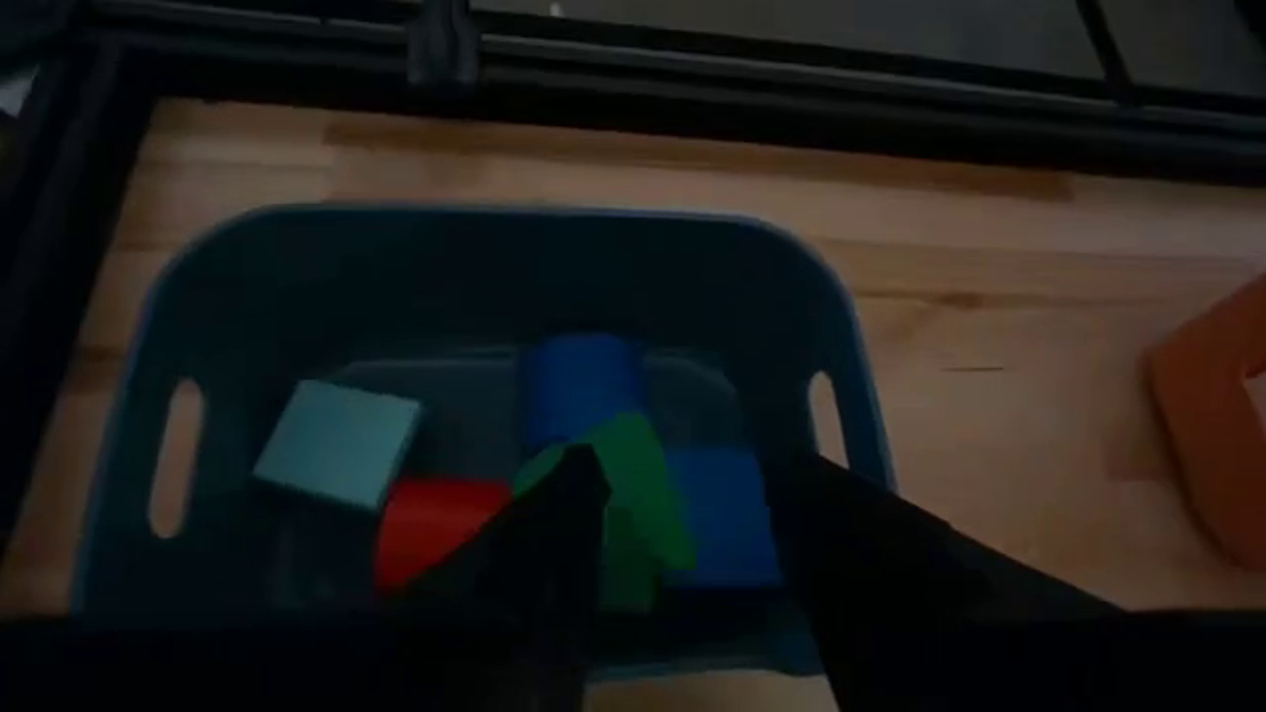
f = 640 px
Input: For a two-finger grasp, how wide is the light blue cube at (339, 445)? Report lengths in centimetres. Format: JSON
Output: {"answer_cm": 3.3}
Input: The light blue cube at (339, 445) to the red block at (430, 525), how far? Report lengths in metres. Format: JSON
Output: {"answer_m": 0.032}
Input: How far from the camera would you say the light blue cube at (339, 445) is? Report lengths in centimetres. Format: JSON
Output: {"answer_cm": 16.2}
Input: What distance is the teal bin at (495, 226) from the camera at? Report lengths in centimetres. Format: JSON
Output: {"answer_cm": 15.2}
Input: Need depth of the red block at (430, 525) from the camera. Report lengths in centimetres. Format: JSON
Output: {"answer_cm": 15.4}
